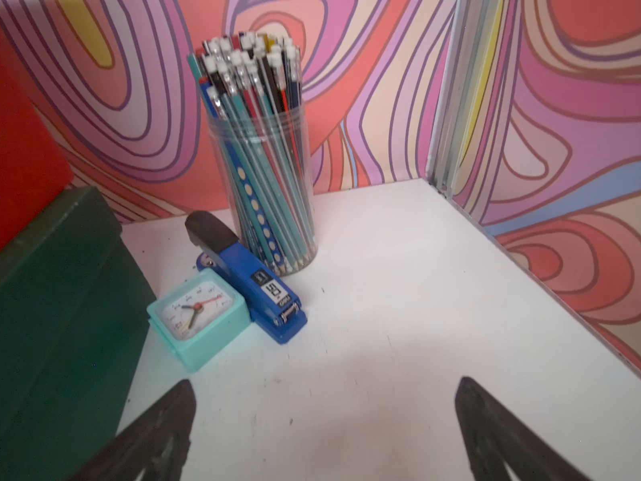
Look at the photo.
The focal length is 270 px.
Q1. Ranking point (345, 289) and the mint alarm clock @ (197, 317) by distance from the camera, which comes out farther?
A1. Point (345, 289).

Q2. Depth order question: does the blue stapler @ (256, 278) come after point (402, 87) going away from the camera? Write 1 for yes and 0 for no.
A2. 0

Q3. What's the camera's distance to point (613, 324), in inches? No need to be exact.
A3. 9 inches.

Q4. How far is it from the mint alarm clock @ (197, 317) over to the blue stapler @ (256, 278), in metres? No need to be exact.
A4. 0.05 metres.

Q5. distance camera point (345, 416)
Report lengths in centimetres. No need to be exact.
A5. 18 centimetres.

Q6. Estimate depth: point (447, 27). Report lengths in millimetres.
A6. 355 millimetres.

